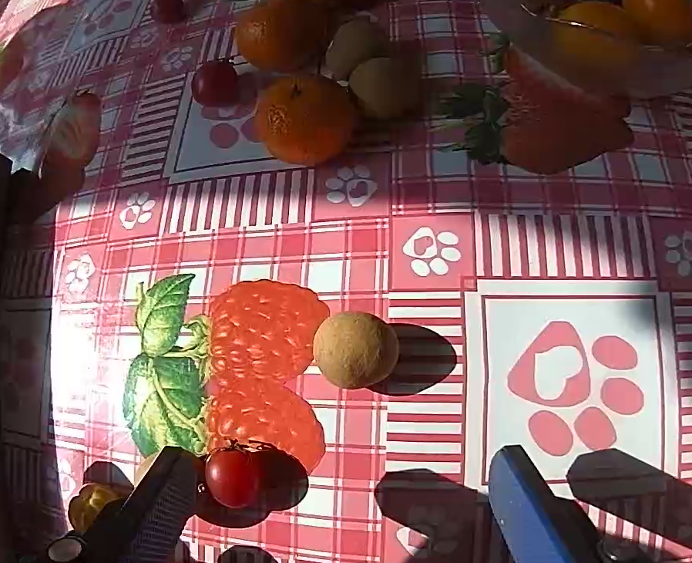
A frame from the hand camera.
Input: please estimate depth for the point at (246, 190)
(Unit: millimeters)
Output: 188 mm
Input: Estimate the true distance between the point at (31, 357) and the point at (246, 190). (Unit: millimeters)
Output: 132 mm
Input: camera to the point at (221, 342) longer than camera to the point at (592, 517)? Answer yes or no.
Output: Yes
Input: camera to the point at (31, 357) distance pls
(Unit: millimeters)
Output: 190 mm
Input: What's the range from the camera to the point at (430, 82)? (Unit: millimeters)
Output: 185 mm
Input: Please tell me the depth of the point at (435, 281) as seen from the camera. (Unit: millimeters)
Output: 159 mm
Input: Distance of the point at (221, 342) relative to the point at (435, 281)? (Unit: millimeters)
Output: 80 mm
Input: At what distance from the camera does the point at (7, 171) appear? (Unit: millimeters)
Output: 226 mm
